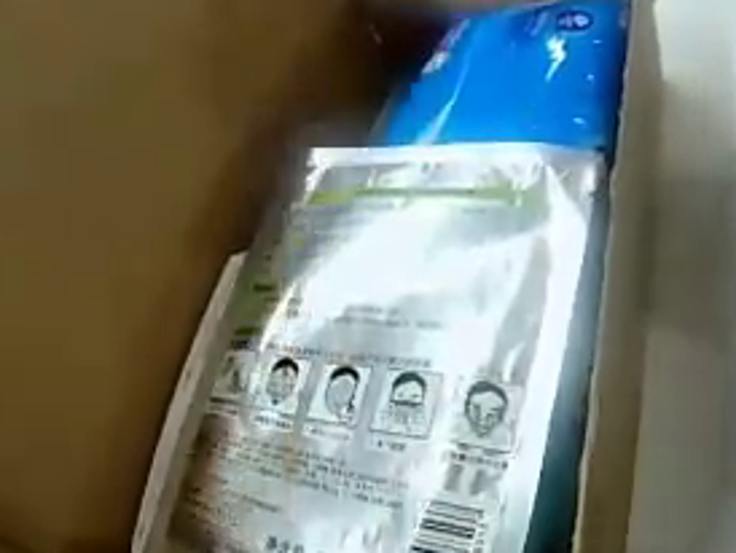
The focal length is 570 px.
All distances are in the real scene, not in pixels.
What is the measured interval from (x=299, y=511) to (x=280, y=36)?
0.20 m

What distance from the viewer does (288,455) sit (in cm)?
15.7

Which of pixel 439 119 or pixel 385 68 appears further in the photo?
pixel 385 68

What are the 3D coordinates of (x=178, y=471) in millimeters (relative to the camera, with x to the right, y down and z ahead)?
(-66, 59, 173)

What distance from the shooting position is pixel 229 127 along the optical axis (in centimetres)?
22.5

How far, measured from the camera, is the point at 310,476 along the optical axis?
150 mm

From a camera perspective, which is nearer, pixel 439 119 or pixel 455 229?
pixel 455 229

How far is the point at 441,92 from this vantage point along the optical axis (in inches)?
8.93

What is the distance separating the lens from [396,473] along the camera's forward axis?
0.458ft

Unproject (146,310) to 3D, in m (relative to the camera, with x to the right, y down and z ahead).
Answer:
(-0.080, 0.010, 0.192)

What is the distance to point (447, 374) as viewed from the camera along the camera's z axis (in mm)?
148

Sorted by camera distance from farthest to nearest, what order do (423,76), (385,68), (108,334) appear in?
(385,68) → (423,76) → (108,334)

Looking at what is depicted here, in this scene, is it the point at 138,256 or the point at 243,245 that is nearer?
the point at 138,256

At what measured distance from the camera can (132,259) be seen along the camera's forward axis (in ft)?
0.62

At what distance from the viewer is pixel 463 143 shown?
0.623ft

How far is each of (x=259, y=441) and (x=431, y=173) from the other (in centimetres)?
10.1

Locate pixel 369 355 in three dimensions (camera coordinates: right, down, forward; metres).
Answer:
(0.000, 0.022, 0.162)

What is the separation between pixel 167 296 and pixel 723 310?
204mm

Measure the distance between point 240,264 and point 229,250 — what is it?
0.01 metres

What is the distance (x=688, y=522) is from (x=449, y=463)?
0.278 ft

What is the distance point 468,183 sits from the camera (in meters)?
0.18

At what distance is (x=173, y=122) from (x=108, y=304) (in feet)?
0.23

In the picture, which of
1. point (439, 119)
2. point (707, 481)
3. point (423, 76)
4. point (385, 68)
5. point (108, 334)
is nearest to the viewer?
point (707, 481)
